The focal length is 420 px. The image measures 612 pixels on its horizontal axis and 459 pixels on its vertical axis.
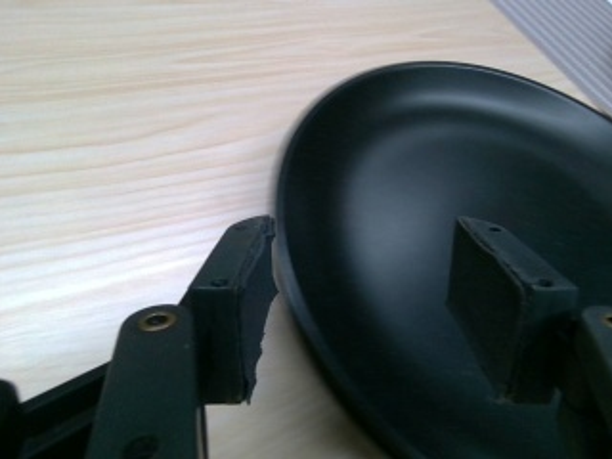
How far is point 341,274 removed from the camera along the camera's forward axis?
0.555 feet

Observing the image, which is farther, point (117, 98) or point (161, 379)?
point (117, 98)

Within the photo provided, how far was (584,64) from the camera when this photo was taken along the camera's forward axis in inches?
12.69

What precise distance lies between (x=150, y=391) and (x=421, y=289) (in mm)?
139

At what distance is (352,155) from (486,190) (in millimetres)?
71

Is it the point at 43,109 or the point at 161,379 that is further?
the point at 43,109

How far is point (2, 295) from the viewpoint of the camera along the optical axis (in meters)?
0.160

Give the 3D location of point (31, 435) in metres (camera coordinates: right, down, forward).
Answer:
(-0.039, 0.029, 0.061)

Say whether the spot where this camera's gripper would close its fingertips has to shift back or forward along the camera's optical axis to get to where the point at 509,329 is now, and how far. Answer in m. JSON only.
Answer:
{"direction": "back", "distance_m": 0.038}

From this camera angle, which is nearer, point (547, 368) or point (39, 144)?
point (547, 368)

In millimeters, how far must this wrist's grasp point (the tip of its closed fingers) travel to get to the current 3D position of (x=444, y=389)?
69

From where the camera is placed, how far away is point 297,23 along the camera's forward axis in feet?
0.950

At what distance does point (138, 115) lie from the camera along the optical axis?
219 mm

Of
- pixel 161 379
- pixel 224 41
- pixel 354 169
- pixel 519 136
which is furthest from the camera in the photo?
pixel 224 41

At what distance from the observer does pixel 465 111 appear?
8.58 inches

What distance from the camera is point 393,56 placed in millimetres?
285

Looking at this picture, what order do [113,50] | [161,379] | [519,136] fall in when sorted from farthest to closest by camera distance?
[113,50], [519,136], [161,379]

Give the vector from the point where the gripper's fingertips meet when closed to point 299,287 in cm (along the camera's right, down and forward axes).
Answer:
(-1.8, 1.1, 1.8)

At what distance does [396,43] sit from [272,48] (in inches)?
3.66

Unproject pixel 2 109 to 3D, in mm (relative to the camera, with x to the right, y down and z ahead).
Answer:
(-146, -58, 208)

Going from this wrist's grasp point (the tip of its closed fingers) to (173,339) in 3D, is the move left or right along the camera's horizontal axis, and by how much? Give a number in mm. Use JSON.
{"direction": "left", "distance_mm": 37}

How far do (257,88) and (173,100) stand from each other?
0.048 m

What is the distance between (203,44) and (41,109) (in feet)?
0.327

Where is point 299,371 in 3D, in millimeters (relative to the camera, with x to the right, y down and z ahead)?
(-2, 55, 159)

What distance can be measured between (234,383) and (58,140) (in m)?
0.178

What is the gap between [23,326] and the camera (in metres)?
0.155

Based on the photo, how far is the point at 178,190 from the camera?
7.77 inches
